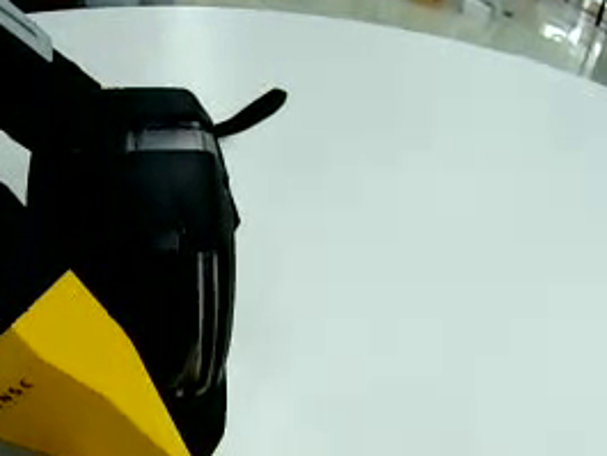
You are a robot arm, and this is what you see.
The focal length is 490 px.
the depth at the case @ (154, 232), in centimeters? 9.0
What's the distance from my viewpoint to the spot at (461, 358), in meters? 0.186
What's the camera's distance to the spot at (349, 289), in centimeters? 19.8
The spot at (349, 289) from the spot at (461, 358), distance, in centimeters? 5.5
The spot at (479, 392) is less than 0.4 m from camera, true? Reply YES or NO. YES
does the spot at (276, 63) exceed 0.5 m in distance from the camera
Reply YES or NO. NO
